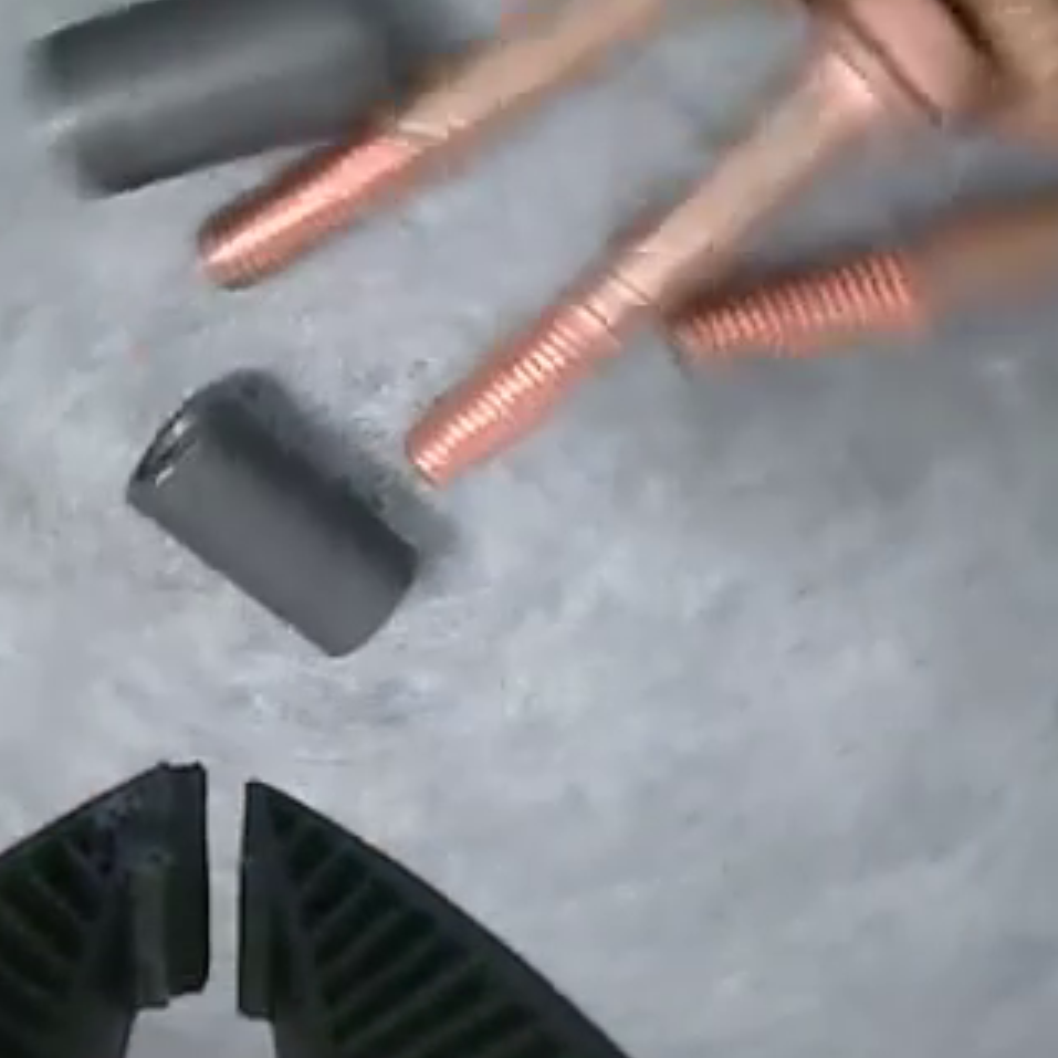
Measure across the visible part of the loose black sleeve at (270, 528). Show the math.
True span ≈ 1.9 cm
Opposite edges: (223, 576), (331, 468)
Span in pixels = √((331 − 223)² + (576 − 468)²) = 153 px
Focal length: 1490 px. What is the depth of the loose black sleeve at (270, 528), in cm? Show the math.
Distance = focal length × true span ÷ span in pixels = 1490 × 1.9 ÷ 153 = 18.5 cm
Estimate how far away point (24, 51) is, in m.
0.167
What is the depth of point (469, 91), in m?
0.162
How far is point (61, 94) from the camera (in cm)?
15.5
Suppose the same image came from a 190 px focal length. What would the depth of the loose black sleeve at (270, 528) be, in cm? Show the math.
Distance = focal length × true span ÷ span in pixels = 190 × 1.9 ÷ 153 = 2.4 cm
